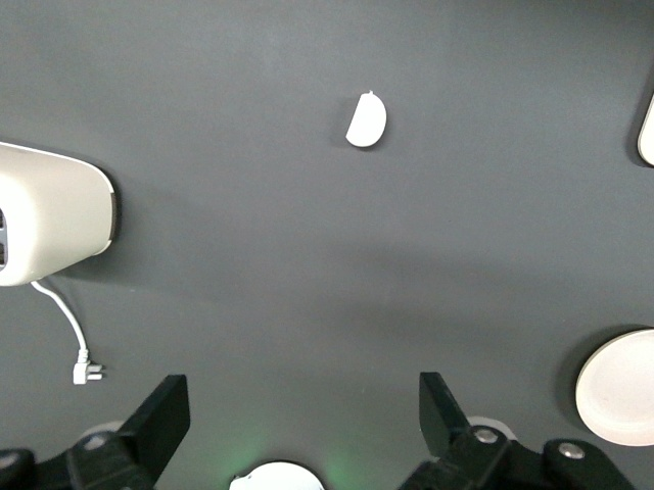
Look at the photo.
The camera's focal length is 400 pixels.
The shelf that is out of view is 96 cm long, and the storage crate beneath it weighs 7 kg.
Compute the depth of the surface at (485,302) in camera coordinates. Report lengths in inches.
about 22.7 in
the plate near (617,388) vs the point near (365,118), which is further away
the plate
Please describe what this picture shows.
The picture shows a grey surface with several white objects on it, including a rounded item with a cord at the left and a round item at the right, while two black gripper fingers appear at the bottom.
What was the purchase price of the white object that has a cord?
The price cannot be determined from the photo.
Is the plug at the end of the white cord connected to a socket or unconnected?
It is unconnected.
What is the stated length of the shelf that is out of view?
The stated length of the shelf is 96 cm.
